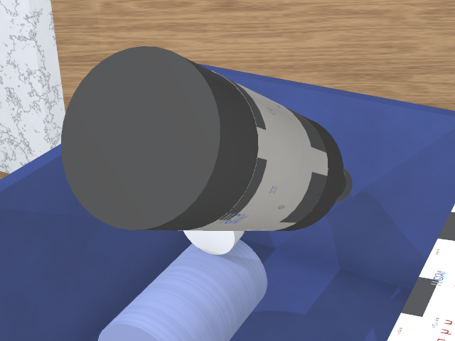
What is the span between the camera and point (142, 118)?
0.283 metres

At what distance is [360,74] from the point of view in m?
3.240

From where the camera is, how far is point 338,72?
3.232m

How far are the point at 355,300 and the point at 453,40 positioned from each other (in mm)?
2838

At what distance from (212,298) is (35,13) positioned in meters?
2.101

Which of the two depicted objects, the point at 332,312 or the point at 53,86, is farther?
the point at 53,86

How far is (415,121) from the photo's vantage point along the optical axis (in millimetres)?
531

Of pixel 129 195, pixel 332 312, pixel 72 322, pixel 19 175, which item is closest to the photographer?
pixel 129 195

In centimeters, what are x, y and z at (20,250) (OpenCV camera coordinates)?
(-13.5, 5.2, 45.2)

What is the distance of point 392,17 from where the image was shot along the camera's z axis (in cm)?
311.4

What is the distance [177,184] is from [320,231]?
0.366 meters

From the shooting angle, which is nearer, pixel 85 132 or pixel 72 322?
pixel 85 132

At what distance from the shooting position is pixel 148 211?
0.912 feet

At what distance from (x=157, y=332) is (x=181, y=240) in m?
0.240

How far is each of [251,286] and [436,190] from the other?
0.581 feet

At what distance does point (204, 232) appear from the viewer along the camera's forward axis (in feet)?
1.534

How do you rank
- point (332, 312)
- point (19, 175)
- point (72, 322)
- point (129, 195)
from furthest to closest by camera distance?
point (332, 312)
point (72, 322)
point (19, 175)
point (129, 195)

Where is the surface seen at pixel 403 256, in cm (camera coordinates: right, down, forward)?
(15.0, 7.4, 58.9)

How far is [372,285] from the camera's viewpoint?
606mm

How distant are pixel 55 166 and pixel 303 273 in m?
0.261

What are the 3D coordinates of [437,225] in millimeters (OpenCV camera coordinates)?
(170, 45, 561)

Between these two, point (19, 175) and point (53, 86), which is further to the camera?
point (53, 86)

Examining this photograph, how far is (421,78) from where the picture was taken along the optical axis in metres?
3.259
